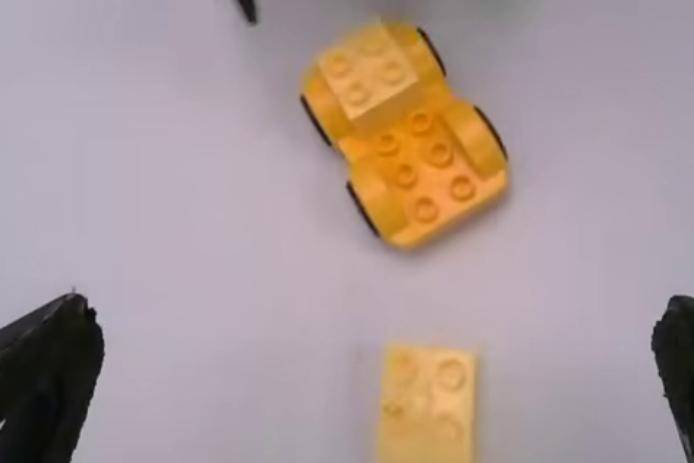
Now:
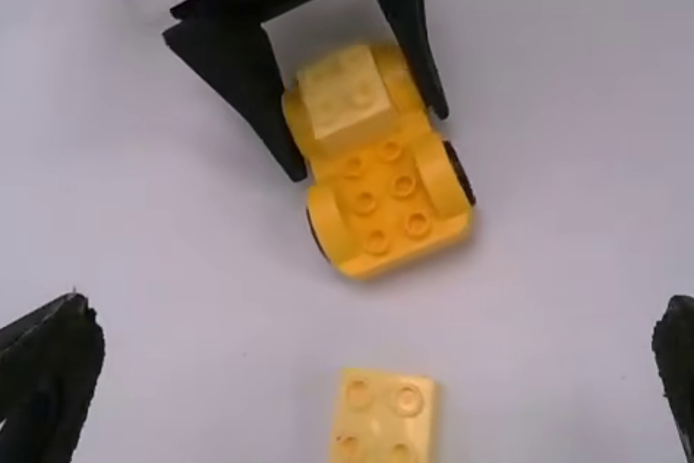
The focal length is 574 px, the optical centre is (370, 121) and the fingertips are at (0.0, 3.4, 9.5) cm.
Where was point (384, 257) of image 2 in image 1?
[432, 223]
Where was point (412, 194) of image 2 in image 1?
[449, 159]
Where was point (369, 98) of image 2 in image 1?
[398, 74]
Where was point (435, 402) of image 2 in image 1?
[477, 375]
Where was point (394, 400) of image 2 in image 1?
[439, 375]
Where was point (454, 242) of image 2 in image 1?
[492, 202]
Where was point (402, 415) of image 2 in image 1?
[447, 389]
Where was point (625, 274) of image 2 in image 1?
[654, 249]
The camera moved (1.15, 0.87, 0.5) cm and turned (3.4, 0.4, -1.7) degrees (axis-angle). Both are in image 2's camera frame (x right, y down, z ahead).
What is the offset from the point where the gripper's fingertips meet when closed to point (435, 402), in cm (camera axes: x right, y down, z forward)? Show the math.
Same point in image 1: (477, 375)
Lens distortion: small
With the camera's turn undone = (477, 375) rotated by (-3.4, -0.4, 1.7) degrees = (468, 420)
Shift in x = 468 - 435 = 33 px
Pixels from centre = 468 - 370 = 98 px
Depth = (focal length × move right - pixels from centre × move ahead) / shift = (574 × 1.15 - 98 × 0.5) / 33 = (660.1 - 49) / 33 = 611.1 / 33 = 18.5 cm
Right of the camera = (x - centre x) × depth / focal length = (435 - 370) × 18.5 / 574 = 2.1 cm
Down from the camera = (y - centre y) × depth / focal length = (402 - 121) × 18.5 / 574 = 9.1 cm
From the fingertips = (right, down, depth) - fingertips = (2.1, 9.1, 18.5) - (0.0, 3.4, 9.5) = (2.1, 5.7, 9.0) cm
Between the fingers? no
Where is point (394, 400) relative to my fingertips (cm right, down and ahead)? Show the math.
Same point in image 1: (439, 375)
Lens distortion: small
With the camera's turn undone = (439, 375) rotated by (-3.4, -0.4, 1.7) degrees = (429, 419)
Shift in x = 429 - 394 = 35 px
Pixels from centre = 429 - 370 = 59 px
Depth = (focal length × move right - pixels from centre × move ahead) / shift = (574 × 1.15 - 59 × 0.5) / 35 = (660.1 - 29.5) / 35 = 630.6 / 35 = 18.0 cm
Right of the camera = (x - centre x) × depth / focal length = (394 - 370) × 18.0 / 574 = 0.8 cm
Down from the camera = (y - centre y) × depth / focal length = (400 - 121) × 18.0 / 574 = 8.7 cm
From the fingertips = (right, down, depth) - fingertips = (0.8, 8.7, 18.0) - (0.0, 3.4, 9.5) = (0.8, 5.3, 8.5) cm
Between the fingers? no
